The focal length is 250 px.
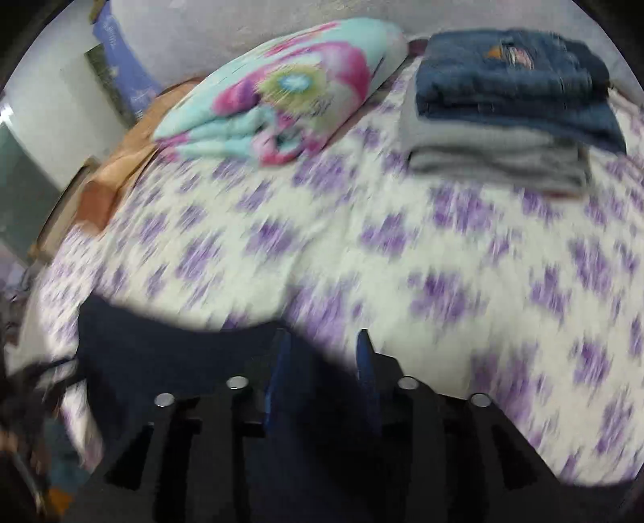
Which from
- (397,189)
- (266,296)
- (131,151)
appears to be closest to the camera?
(266,296)

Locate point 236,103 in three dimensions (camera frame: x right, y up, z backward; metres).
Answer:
(-0.106, 0.210, -0.239)

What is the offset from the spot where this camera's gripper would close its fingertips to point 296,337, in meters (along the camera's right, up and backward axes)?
(-0.021, -0.011, -0.049)

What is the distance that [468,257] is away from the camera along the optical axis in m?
0.18

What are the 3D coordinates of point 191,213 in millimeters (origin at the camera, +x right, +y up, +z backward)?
(-172, 78, -285)

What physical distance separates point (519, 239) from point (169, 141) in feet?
1.87

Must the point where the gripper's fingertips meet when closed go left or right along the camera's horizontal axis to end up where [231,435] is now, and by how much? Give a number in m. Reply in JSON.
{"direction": "left", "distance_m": 0.025}

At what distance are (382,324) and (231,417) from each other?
132mm

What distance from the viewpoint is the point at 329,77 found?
0.749 feet

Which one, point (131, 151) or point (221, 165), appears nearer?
point (221, 165)

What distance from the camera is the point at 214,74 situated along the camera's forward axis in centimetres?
37.3

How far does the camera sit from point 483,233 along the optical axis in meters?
0.18

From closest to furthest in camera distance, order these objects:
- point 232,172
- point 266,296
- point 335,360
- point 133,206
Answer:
point 335,360 < point 266,296 < point 232,172 < point 133,206

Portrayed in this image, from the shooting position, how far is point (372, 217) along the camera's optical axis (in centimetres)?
21.8

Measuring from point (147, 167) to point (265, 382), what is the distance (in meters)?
0.59

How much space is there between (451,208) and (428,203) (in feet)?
0.07

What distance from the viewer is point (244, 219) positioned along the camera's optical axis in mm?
243

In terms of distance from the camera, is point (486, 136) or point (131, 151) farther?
point (131, 151)

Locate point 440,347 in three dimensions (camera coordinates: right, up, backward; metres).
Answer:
(0.081, -0.051, -0.151)

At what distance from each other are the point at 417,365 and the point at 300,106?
0.862 ft

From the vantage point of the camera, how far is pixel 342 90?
243 mm

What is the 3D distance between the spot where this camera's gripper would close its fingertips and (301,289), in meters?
0.08

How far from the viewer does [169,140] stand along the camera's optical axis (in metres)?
0.37

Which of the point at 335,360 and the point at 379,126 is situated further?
the point at 379,126

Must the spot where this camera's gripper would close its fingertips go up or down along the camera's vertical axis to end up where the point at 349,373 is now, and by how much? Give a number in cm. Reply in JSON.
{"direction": "down", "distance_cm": 3.2}

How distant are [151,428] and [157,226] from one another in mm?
334

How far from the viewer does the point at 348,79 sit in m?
0.25
